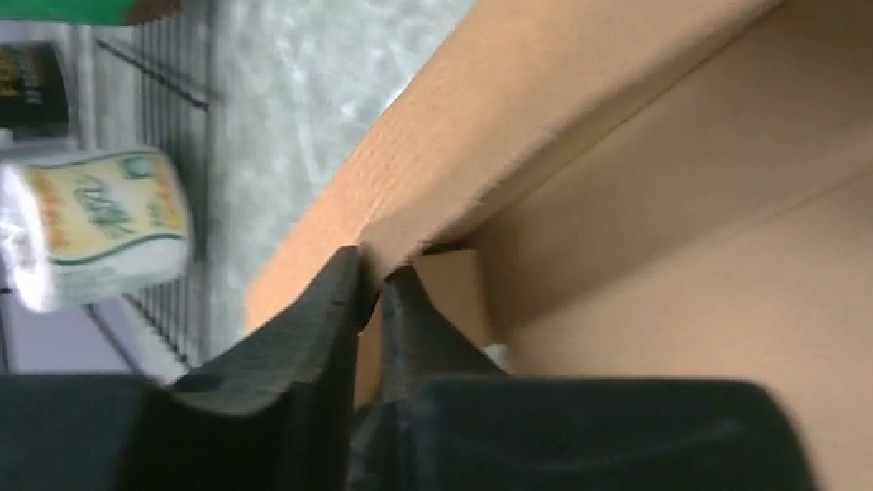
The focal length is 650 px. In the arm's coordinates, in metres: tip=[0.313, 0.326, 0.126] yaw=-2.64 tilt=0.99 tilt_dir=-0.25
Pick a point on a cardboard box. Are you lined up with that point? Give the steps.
Cardboard box: at (658, 131)
Going straight down, the gripper lands at: (625, 182)
Gap right in the image ≈ 0.010 m
Gap up in the image ≈ 0.020 m
Image right, in the arm's axes = (cos(yaw), sin(yaw)) = (cos(-2.64), sin(-2.64)) = (-0.877, -0.481)
Image up, in the arm's axes = (-sin(yaw), cos(yaw)) = (0.481, -0.877)
Move = gap right × image right + gap up × image up = 0.010 × (-0.877, -0.481) + 0.020 × (0.481, -0.877) = (0.001, -0.022) m
New position = tip + move = (0.313, 0.326) + (0.001, -0.022) = (0.314, 0.304) m
Distance to move = √(0.001² + (-0.022)²) = 0.022 m
Lined up (within 0.02 m)? 0.022 ≥ 0.02, so no
